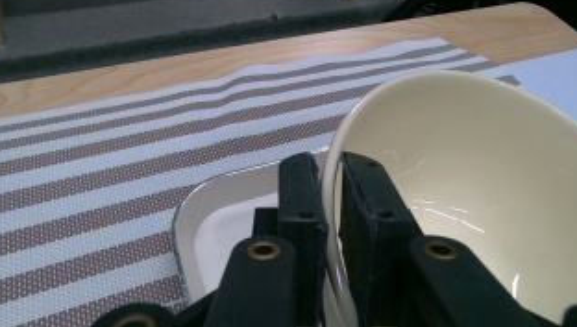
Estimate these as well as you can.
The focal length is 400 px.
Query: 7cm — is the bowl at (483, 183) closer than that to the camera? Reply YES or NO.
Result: NO
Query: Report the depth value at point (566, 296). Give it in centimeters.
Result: Close to 13.9cm.
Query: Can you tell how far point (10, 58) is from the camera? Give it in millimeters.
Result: It's about 1135mm away.
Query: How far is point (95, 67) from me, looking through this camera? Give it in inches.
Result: 45.2in.
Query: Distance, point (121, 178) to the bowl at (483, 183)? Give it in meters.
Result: My estimate is 0.173m.
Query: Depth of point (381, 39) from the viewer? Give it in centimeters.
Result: Around 34.6cm.
